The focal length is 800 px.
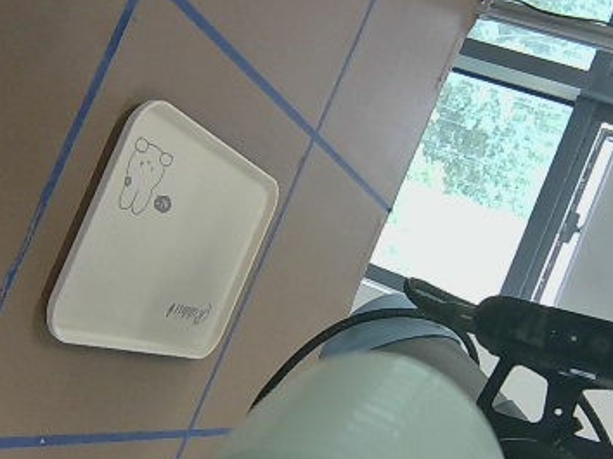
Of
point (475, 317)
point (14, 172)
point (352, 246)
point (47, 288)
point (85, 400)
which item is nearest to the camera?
point (475, 317)

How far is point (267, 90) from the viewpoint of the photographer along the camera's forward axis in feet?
2.847

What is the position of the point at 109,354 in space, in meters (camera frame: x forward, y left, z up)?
(0.776, 0.188, -0.120)

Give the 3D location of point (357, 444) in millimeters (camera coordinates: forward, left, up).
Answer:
(187, -12, -51)

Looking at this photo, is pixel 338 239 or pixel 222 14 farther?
pixel 338 239

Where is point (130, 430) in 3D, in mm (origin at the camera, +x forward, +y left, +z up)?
(862, 188, -215)

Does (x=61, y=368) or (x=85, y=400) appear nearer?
(x=61, y=368)

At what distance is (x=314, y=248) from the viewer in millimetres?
1125

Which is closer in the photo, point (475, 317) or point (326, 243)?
point (475, 317)

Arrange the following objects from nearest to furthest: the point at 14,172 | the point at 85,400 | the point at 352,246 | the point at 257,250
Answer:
the point at 14,172 → the point at 85,400 → the point at 257,250 → the point at 352,246

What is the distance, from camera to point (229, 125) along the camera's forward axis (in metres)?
0.822

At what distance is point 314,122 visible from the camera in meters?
0.987

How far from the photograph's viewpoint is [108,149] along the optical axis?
0.673 m

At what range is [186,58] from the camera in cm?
72.5

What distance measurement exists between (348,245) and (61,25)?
2.359 ft

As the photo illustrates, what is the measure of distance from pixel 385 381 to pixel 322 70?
2.514 ft

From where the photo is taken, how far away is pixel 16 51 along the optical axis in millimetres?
559

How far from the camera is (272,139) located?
912mm

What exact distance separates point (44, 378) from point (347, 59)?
535 mm

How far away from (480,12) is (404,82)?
0.885 feet

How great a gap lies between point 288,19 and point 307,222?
1.011ft

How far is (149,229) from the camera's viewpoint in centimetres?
76.0

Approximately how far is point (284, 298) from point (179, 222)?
0.329 meters
